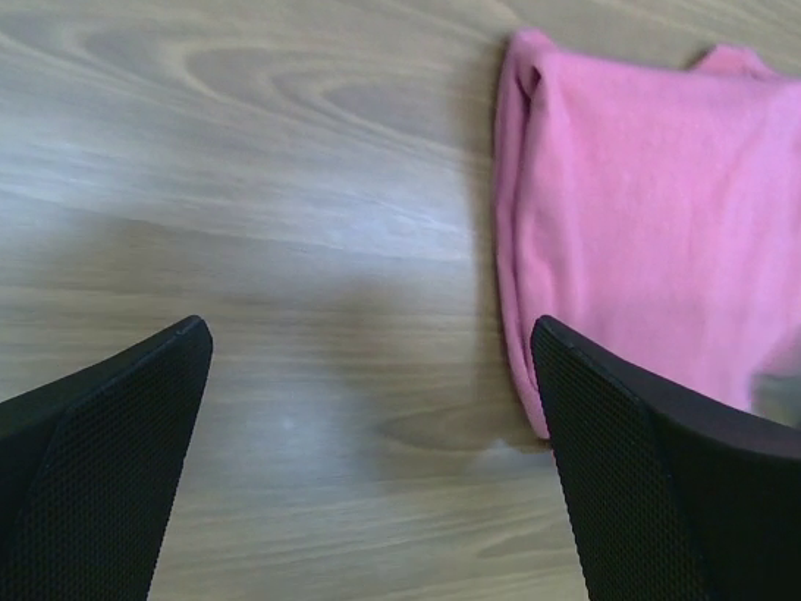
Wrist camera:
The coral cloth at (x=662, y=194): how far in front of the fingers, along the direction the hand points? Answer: About 14.6 centimeters along the axis.
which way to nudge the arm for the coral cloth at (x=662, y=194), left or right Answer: Hmm, right.
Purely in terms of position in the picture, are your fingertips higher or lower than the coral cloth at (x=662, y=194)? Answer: The fingertips are lower in the picture.
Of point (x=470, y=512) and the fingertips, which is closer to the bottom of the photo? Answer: Point (x=470, y=512) is closer to the bottom edge than the fingertips.
